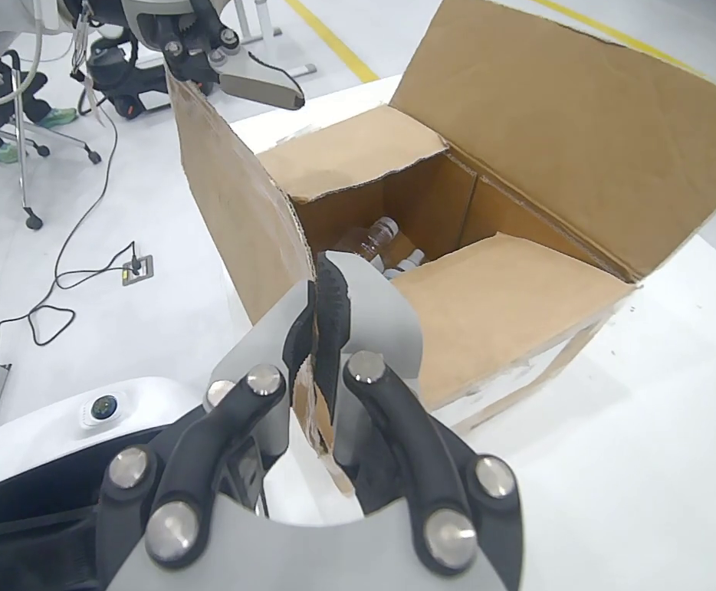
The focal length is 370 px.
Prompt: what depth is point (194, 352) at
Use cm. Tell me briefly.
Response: The camera sees point (194, 352) at a depth of 109 cm.

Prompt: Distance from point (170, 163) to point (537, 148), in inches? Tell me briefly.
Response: The distance separating point (537, 148) and point (170, 163) is roughly 71 in.

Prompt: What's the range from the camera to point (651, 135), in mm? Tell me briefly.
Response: The z-distance from the camera to point (651, 135) is 234 mm.

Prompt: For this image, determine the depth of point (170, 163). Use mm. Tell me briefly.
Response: The estimated depth of point (170, 163) from the camera is 1662 mm.

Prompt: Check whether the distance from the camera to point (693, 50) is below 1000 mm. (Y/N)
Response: N

